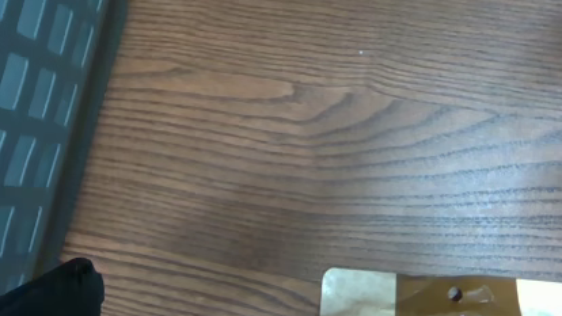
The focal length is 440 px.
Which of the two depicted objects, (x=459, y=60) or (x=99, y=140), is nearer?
(x=459, y=60)

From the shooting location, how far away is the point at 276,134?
0.289 m

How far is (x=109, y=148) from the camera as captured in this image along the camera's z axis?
313mm

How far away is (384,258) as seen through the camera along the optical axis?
26.6 cm

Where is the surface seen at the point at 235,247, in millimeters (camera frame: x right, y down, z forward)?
(-28, 56, 286)

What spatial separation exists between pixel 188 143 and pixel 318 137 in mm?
87

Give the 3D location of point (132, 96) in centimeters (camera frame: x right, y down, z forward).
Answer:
(-10.2, -4.3, 31.4)

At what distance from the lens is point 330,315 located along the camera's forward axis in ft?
0.860

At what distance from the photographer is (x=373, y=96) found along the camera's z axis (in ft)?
0.915

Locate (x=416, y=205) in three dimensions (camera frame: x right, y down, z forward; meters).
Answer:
(0.083, 0.029, 0.265)

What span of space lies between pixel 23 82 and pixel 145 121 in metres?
0.093

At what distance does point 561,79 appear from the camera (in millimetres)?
255

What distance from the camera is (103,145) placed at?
314 millimetres

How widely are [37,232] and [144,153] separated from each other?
3.02 inches

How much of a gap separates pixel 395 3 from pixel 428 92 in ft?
0.215

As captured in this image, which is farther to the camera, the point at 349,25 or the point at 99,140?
the point at 99,140

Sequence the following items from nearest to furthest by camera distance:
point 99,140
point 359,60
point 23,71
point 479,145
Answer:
point 23,71 < point 479,145 < point 359,60 < point 99,140

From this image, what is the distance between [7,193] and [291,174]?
15.0cm

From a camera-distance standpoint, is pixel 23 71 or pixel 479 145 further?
pixel 479 145

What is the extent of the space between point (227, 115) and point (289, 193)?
6.7cm

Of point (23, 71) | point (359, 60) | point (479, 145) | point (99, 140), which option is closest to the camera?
point (23, 71)

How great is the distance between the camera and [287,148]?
0.287 m

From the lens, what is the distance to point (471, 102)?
26.6 cm
